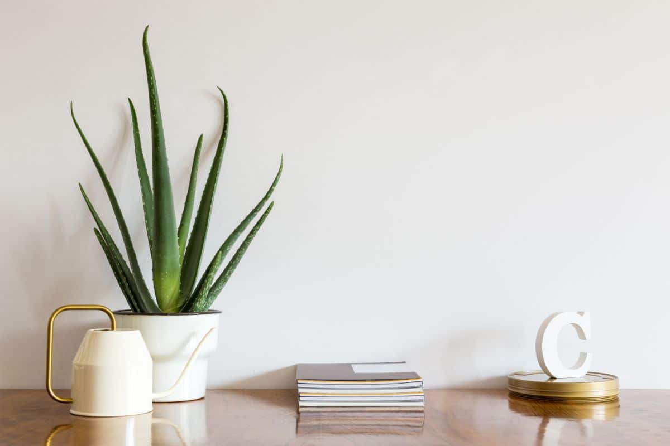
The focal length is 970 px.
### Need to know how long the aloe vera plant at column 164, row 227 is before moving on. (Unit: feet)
1.6 feet

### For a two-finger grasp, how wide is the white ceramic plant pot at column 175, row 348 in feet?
0.5 feet

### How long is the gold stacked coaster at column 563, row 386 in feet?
0.6 feet

